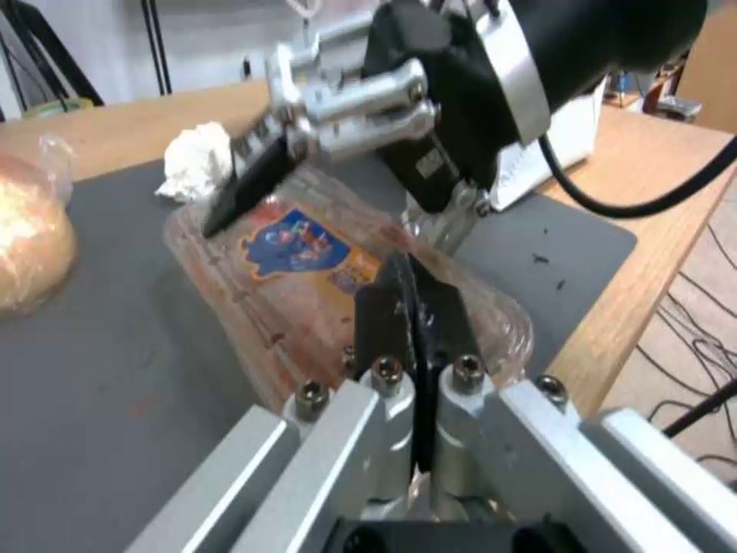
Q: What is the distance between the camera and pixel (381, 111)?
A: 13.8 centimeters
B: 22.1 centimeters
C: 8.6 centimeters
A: A: 13.8 centimeters
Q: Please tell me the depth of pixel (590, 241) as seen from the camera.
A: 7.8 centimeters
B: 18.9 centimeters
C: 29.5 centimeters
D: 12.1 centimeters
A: C: 29.5 centimeters
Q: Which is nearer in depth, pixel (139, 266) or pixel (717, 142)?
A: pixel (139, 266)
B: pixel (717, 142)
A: A: pixel (139, 266)
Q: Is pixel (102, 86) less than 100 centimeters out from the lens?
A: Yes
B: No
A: B: No
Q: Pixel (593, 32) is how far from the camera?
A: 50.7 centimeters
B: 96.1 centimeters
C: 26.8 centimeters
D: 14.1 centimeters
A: D: 14.1 centimeters
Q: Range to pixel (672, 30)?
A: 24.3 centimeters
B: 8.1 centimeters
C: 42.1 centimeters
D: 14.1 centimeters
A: D: 14.1 centimeters
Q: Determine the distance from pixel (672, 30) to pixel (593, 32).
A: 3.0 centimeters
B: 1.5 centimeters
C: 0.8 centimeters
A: A: 3.0 centimeters
